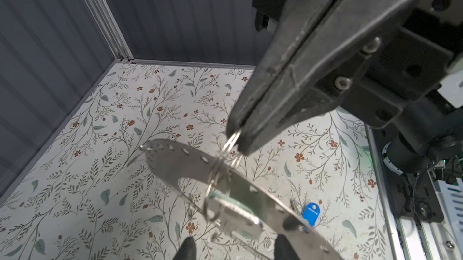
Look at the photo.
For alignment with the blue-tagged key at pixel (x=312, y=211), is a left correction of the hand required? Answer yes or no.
No
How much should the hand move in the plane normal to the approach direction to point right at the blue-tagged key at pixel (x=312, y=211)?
5.2in right, then 7.7in down
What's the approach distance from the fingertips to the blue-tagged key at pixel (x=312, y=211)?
7.8in
